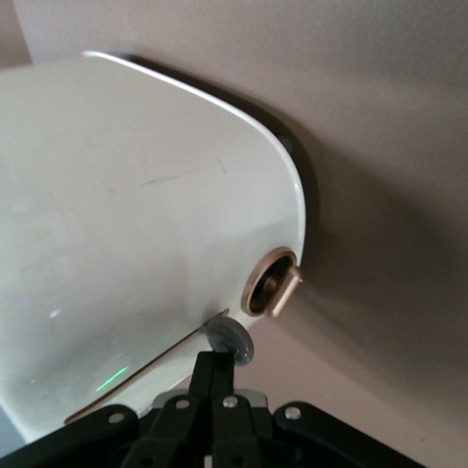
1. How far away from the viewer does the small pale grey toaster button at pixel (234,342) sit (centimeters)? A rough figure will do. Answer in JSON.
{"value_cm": 15}
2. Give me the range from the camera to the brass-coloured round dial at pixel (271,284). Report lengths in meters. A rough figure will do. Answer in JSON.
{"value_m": 0.19}
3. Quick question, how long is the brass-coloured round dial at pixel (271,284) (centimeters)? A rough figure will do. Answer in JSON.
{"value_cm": 4}
